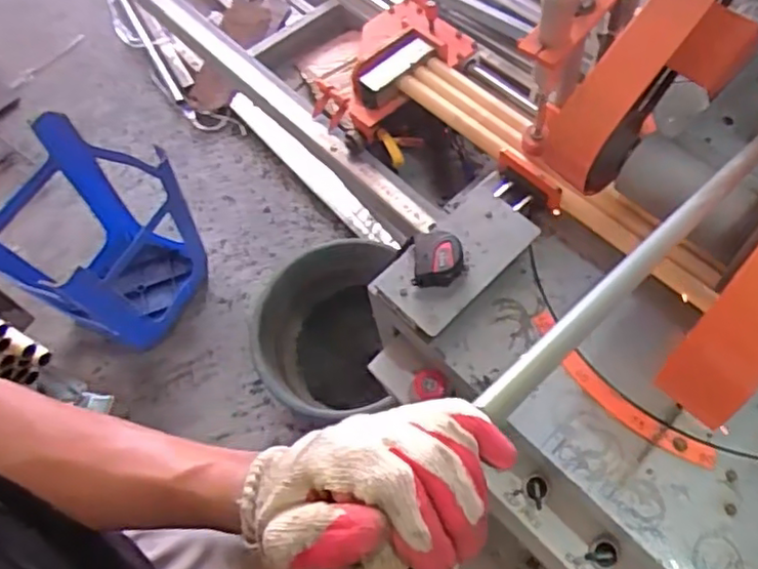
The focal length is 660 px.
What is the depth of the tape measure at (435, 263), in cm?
82.2
